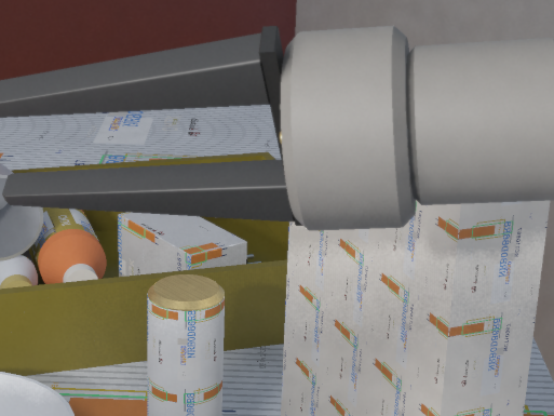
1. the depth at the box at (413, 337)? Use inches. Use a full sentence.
The camera sees the box at (413, 337) at a depth of 26.1 in.
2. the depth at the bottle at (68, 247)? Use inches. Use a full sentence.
The camera sees the bottle at (68, 247) at a depth of 41.6 in.
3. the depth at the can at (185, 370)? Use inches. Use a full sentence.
The camera sees the can at (185, 370) at a depth of 31.3 in.
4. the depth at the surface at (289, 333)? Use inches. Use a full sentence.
The camera sees the surface at (289, 333) at a depth of 32.8 in.
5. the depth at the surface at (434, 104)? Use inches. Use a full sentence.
The camera sees the surface at (434, 104) at a depth of 16.3 in.
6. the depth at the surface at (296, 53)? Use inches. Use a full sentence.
The camera sees the surface at (296, 53) at a depth of 16.7 in.
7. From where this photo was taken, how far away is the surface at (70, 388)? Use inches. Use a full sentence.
The z-distance from the camera to the surface at (70, 388) is 36.7 in.
